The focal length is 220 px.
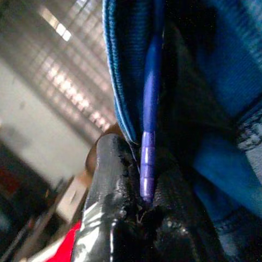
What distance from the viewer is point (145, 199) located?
0.063 metres

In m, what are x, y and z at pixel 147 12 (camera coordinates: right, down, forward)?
(0.005, -0.033, 0.062)

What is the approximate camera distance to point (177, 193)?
6.3 cm

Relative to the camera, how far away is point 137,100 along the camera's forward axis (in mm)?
72

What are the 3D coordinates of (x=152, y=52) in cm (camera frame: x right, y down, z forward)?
(0.6, -2.2, 6.4)

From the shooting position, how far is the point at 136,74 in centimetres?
6.8

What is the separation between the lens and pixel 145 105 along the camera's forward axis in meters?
0.066

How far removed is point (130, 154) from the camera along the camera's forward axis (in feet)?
0.231

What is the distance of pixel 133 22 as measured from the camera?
0.062m

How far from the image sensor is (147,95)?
0.066 metres

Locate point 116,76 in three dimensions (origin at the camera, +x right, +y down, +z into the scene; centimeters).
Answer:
(-0.5, -1.6, 6.7)

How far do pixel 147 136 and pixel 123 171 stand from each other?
1.3cm

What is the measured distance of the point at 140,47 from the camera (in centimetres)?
6.4
